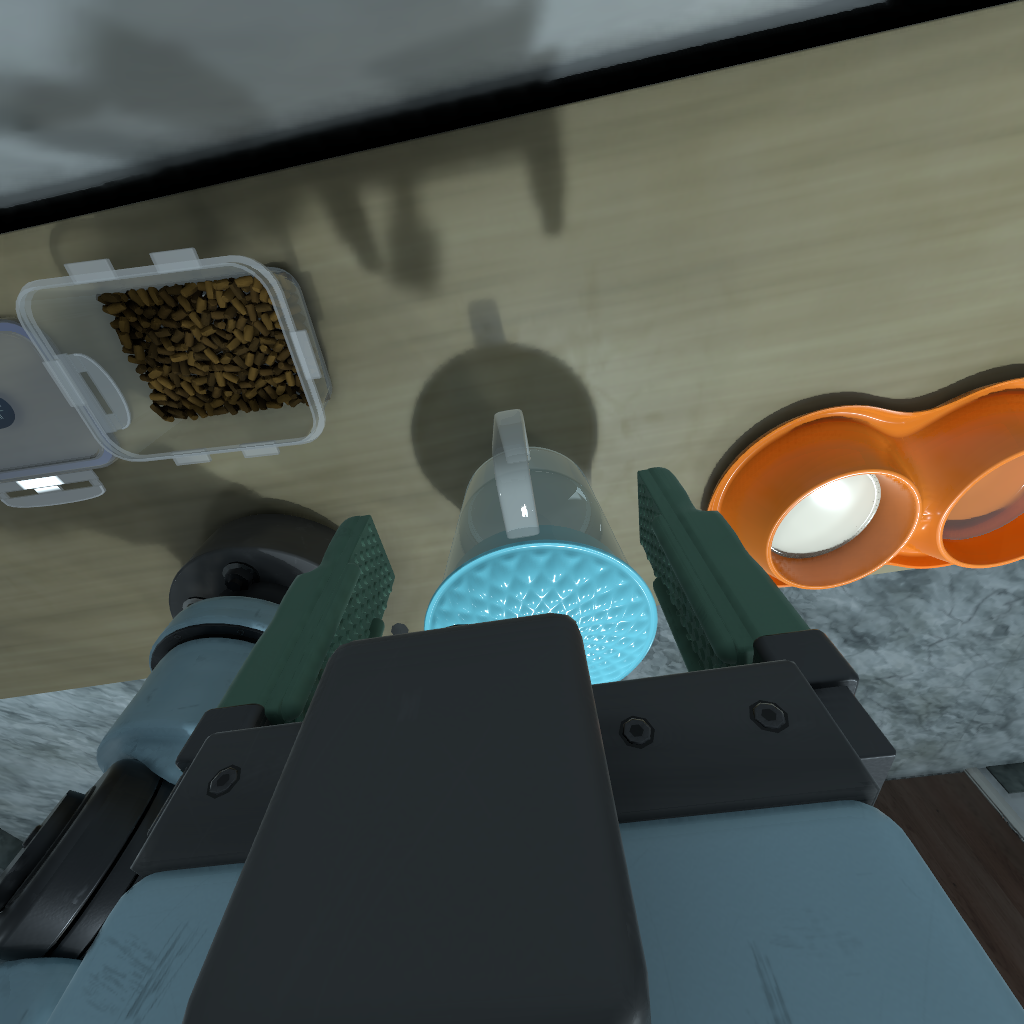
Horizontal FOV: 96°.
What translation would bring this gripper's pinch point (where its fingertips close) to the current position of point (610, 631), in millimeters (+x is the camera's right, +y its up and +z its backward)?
(52, -57, -78)

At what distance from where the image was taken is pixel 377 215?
0.262 meters

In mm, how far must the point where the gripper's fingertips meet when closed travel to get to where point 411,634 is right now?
103

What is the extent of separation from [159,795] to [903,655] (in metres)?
2.328

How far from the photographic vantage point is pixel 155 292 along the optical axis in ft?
0.884

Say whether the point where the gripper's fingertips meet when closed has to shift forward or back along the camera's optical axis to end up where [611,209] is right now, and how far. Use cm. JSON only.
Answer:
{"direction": "forward", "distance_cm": 10.5}

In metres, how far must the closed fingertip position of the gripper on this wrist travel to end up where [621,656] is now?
0.132

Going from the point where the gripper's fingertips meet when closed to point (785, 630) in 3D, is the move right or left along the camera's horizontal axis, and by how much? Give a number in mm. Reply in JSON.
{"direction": "right", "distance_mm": 52}

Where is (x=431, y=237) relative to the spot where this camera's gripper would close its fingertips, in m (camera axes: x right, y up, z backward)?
(-0.046, 0.166, -0.110)

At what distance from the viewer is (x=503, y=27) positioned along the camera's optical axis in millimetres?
172

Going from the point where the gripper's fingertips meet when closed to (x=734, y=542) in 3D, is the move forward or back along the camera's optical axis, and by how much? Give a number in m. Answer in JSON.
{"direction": "back", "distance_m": 0.050}

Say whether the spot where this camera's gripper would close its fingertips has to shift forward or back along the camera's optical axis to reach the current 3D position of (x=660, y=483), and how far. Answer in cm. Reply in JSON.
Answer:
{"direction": "back", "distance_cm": 2.2}

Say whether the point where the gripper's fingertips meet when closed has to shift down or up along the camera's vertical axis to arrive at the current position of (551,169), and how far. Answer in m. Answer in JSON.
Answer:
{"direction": "up", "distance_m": 0.194}

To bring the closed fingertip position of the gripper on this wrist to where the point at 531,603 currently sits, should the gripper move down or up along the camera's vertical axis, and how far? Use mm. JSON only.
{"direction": "down", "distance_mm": 39}

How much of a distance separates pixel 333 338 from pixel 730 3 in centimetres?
25.6

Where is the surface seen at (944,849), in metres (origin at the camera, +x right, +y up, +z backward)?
(1.906, -1.487, -2.017)

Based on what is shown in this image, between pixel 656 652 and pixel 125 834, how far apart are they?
1.728m

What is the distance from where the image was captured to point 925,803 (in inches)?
85.27

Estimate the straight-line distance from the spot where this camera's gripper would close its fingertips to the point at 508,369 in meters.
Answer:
0.183

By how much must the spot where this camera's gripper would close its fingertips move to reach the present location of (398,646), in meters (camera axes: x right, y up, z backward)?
(-0.012, -0.011, 0.103)
